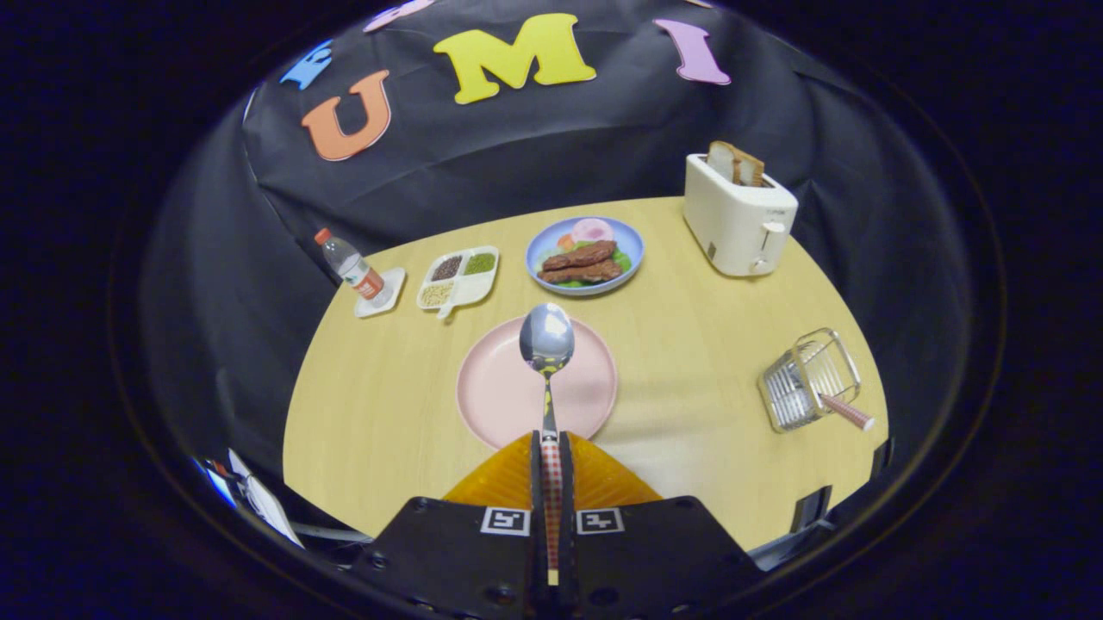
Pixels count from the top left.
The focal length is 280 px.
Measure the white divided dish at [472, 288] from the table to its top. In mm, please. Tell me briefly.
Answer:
Its top is 27 millimeters up.
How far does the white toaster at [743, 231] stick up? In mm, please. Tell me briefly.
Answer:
It's 177 millimeters tall.
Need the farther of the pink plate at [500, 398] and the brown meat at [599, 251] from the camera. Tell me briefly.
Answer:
The brown meat lies farther out.
